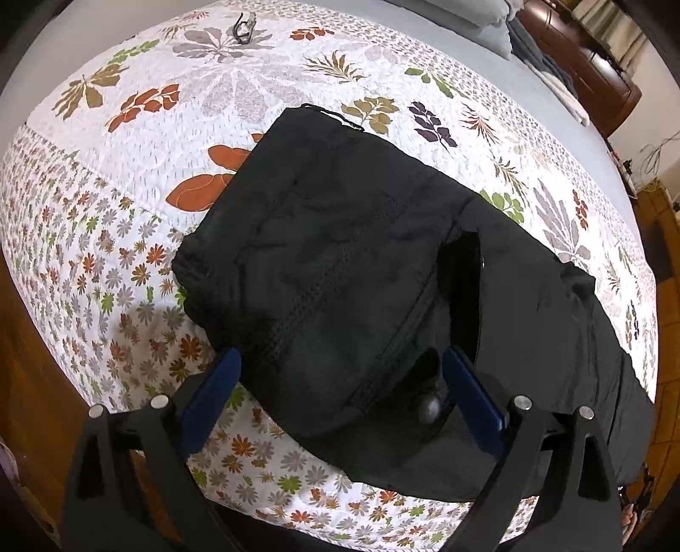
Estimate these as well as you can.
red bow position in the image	Not in view
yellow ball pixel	Not visible
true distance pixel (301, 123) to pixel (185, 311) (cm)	13
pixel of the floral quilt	(127, 191)
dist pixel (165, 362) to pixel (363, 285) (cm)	12
